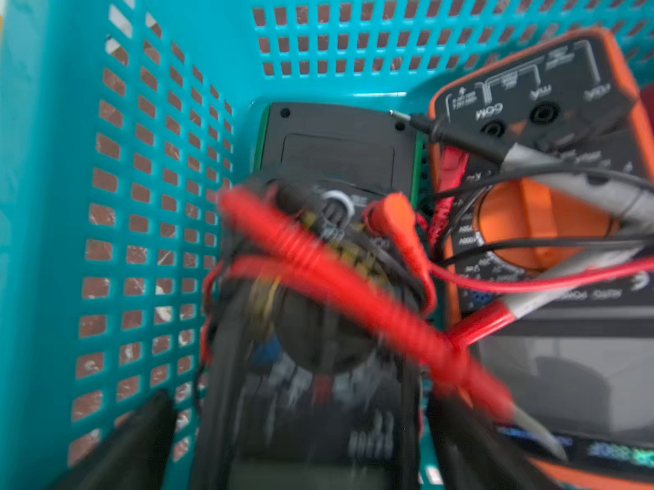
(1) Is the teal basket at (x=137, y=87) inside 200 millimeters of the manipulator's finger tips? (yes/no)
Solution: Yes.
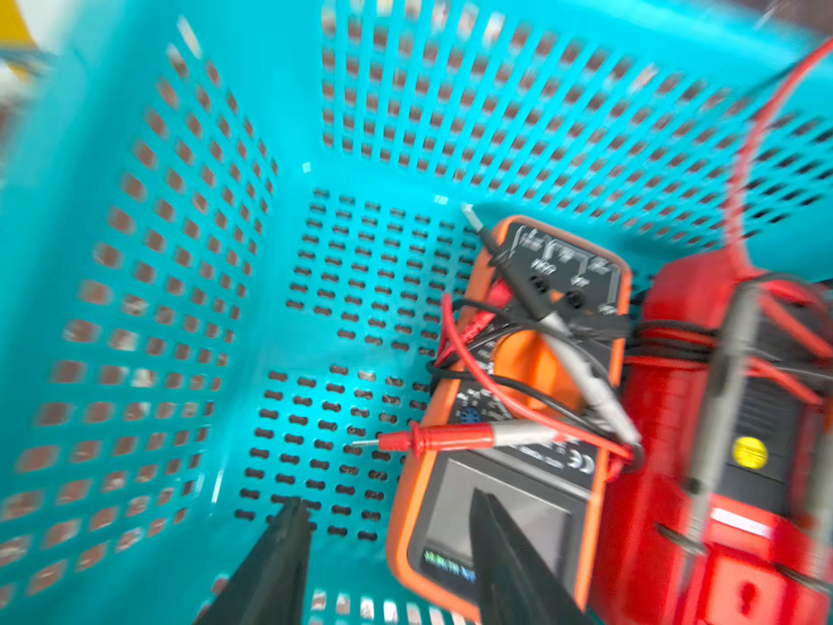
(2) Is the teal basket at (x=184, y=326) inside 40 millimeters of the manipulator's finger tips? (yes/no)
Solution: No.
